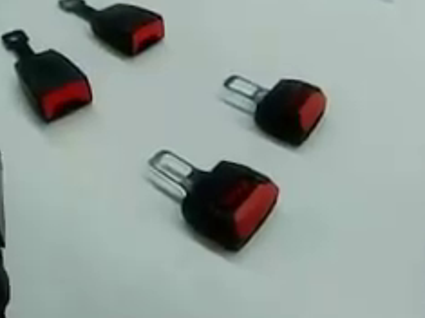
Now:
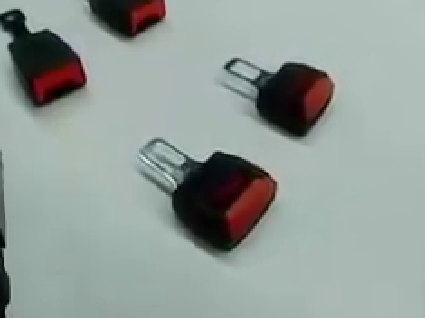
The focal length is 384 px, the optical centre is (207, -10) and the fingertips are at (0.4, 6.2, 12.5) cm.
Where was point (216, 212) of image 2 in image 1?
[225, 214]
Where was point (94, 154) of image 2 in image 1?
[104, 166]
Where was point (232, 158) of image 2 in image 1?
[236, 166]
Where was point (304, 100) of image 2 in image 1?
[300, 113]
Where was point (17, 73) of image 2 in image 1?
[24, 91]
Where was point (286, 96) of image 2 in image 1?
[283, 110]
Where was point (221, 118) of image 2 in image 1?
[222, 131]
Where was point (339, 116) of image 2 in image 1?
[333, 127]
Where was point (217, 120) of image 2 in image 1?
[219, 132]
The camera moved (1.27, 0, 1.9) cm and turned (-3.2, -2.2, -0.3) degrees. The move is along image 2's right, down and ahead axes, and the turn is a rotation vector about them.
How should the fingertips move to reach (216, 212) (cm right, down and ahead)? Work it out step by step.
Match in image 1: (225, 214)
Lens distortion: too large to triangulate
Depth ≈ 18.2 cm
Right of the camera ≈ 0.5 cm
Down from the camera ≈ 12.0 cm
From the fingertips = (right, down, depth) - fingertips = (0.5, 12.0, 18.2) - (0.4, 6.2, 12.5) = (0.1, 5.8, 5.7) cm
Between the fingers? no
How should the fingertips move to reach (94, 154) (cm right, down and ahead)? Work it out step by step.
Match in image 1: (104, 166)
Lens distortion: significant, but it mostly cancels in the depth
Corrected for the turn = (104, 166) rotated by (3.2, 2.2, 0.3) degrees = (121, 139)
Shift in x = 121 - 94 = 27 px
Pixels from centre = 121 - 207 = -86 px
Depth = (focal length * move right - pixels from centre * move ahead) / shift = (384 * 1.27 - (-86) * 1.9) / 27 = (487.68 - (-163.4)) / 27 = 651.08 / 27 = 24.1 cm
Right of the camera ≈ -7.8 cm
Down from the camera ≈ 11.4 cm
From the fingertips = (right, down, depth) - fingertips = (-7.8, 11.4, 24.1) - (0.4, 6.2, 12.5) = (-8.2, 5.2, 11.6) cm
Between the fingers? no
